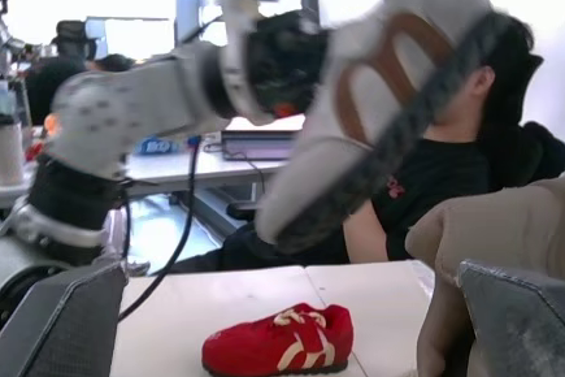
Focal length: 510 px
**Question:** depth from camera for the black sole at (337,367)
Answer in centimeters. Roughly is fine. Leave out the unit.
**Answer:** 54

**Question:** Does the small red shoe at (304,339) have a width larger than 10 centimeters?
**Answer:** no

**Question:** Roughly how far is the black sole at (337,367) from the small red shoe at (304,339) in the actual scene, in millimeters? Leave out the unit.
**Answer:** 62

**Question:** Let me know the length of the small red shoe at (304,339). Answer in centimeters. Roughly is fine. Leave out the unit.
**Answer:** 16

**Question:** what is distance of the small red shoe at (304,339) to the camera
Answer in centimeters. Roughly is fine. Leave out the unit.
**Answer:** 51

